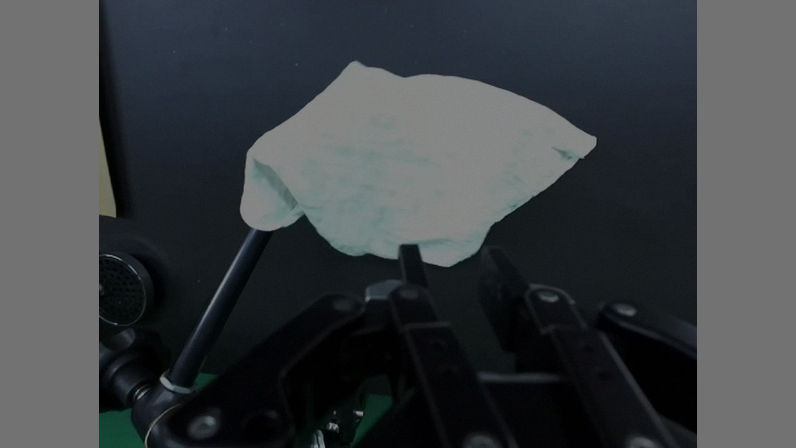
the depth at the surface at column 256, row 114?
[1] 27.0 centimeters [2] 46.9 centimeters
2

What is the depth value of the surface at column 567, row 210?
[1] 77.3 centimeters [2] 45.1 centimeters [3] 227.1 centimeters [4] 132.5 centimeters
2

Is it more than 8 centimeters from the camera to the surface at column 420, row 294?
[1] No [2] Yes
2

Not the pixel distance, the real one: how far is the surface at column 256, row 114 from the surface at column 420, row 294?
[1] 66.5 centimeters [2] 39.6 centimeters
2

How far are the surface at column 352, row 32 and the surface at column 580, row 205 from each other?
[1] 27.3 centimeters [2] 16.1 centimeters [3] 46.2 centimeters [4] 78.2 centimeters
1

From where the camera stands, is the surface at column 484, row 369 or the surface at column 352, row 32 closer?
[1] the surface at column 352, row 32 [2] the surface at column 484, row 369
1

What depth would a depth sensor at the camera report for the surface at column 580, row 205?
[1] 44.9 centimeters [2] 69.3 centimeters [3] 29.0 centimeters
1

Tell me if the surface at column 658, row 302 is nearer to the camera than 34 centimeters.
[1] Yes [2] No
2

